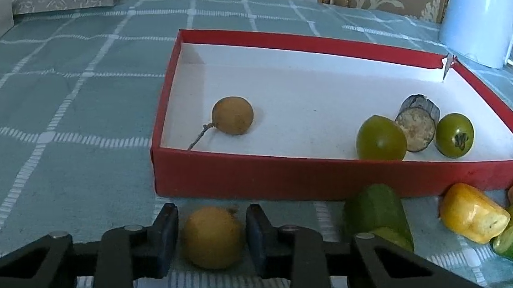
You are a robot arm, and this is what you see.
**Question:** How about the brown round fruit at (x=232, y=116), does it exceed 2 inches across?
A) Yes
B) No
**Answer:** B

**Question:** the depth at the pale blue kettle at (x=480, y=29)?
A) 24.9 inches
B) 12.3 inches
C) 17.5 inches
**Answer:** C

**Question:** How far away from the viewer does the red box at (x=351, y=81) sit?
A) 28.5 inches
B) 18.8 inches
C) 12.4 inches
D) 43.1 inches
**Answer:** C

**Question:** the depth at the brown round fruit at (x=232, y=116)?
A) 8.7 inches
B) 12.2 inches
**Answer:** A

